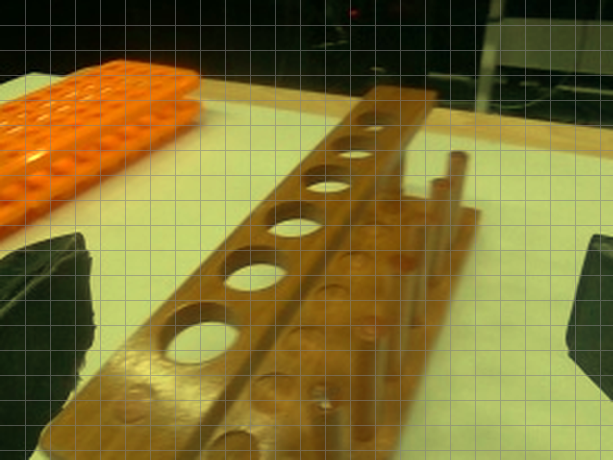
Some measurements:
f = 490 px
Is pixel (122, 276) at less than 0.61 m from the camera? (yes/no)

yes

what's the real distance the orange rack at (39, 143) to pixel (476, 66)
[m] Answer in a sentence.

A string stretched from the orange rack at (39, 143) to pixel (476, 66) would measure 2.102 m.

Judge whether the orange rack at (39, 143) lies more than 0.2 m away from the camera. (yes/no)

yes

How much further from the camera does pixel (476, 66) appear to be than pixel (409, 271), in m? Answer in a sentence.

Pixel (476, 66) sits deeper in the scene than pixel (409, 271), by 1.957 m.

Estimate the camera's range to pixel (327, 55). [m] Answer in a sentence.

The z-distance from the camera to pixel (327, 55) is 1.858 m.

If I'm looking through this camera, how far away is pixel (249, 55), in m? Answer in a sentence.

The estimated depth of pixel (249, 55) from the camera is 1.632 m.

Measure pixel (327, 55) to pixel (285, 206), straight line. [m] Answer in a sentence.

The Euclidean distance from pixel (327, 55) to pixel (285, 206) measures 1.796 m.

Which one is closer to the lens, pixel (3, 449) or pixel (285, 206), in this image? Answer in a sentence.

Between pixel (3, 449) and pixel (285, 206), the one more in the foreground is pixel (3, 449).

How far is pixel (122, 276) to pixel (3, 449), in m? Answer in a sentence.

Taking depth into account, pixel (122, 276) and pixel (3, 449) are 0.238 m apart.

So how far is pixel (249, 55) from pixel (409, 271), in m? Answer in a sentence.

The real-world distance between pixel (249, 55) and pixel (409, 271) is approximately 1.599 m.

